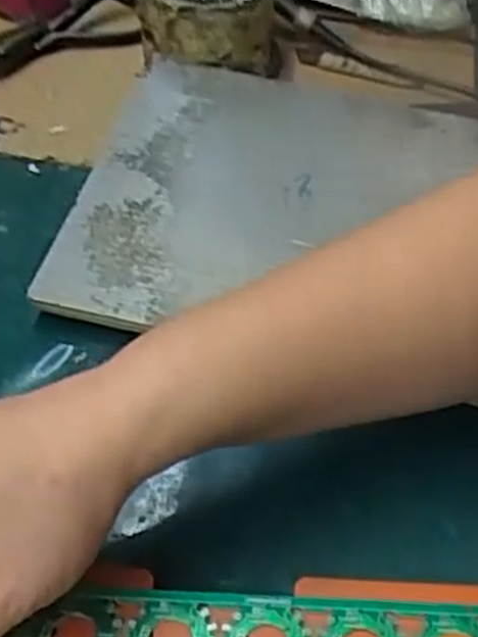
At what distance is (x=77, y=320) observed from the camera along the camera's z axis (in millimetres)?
411

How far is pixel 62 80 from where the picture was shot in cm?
56.6

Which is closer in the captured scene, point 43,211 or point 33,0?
point 43,211

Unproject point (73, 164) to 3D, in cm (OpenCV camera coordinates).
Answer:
(-9.6, -8.7, 51.0)

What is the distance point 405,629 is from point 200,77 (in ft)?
1.188

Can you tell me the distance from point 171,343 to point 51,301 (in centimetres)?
14.4

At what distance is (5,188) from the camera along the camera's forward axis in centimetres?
49.9

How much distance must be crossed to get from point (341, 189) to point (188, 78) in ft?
0.423

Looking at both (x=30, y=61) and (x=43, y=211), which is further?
(x=30, y=61)

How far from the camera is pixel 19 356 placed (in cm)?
40.3

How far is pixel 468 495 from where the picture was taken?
13.47 inches

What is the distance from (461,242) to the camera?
30.5 cm

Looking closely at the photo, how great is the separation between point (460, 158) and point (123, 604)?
0.321 meters

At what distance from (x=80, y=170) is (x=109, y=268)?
10.7 cm

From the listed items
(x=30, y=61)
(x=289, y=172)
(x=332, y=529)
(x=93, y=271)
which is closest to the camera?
(x=332, y=529)

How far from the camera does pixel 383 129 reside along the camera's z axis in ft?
1.603

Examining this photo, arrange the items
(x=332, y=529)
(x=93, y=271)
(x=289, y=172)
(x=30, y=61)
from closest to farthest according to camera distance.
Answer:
(x=332, y=529) < (x=93, y=271) < (x=289, y=172) < (x=30, y=61)

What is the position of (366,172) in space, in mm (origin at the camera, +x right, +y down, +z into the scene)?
(71, -80, 469)

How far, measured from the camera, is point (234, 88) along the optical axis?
516 millimetres

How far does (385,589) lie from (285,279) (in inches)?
4.71

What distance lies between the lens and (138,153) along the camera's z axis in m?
0.478

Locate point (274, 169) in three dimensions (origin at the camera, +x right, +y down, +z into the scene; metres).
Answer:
(0.020, -0.080, 0.471)
